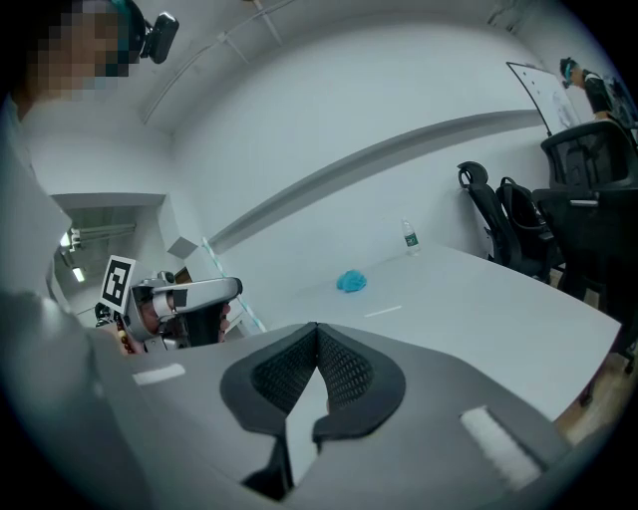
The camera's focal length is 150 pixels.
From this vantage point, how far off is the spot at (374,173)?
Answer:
100.1 cm
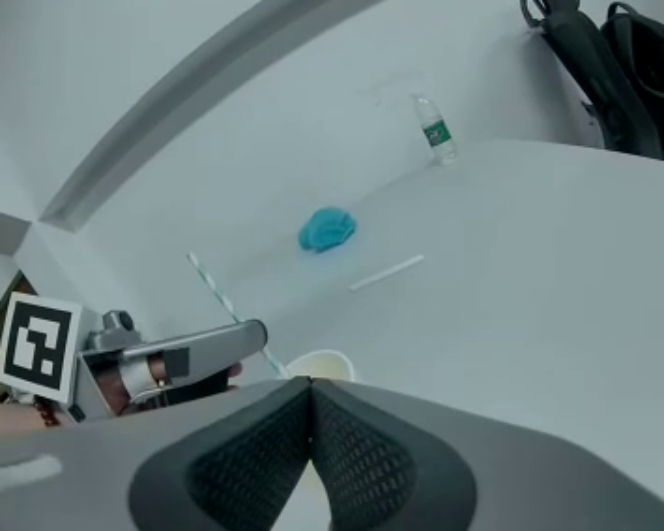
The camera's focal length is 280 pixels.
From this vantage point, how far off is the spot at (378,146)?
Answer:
99.2 cm
